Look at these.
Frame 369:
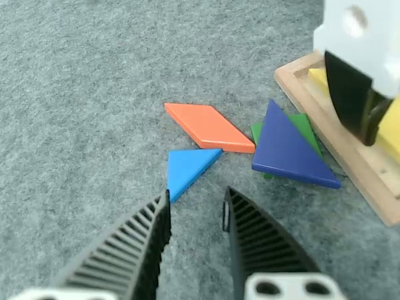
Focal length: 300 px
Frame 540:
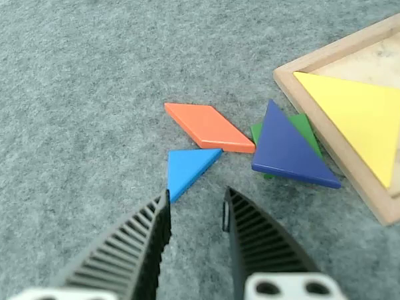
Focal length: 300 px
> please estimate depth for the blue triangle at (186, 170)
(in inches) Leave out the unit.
7.0
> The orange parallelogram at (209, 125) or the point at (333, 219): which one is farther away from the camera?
orange parallelogram at (209, 125)
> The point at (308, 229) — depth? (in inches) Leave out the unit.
6.3
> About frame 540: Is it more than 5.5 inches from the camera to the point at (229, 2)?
Yep.
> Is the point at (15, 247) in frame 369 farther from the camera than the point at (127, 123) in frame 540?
Nope.
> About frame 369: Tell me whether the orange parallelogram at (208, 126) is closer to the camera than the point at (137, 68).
Yep.
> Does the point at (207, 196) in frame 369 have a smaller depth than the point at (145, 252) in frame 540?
Nope.
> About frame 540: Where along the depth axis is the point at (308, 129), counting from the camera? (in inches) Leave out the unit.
6.9
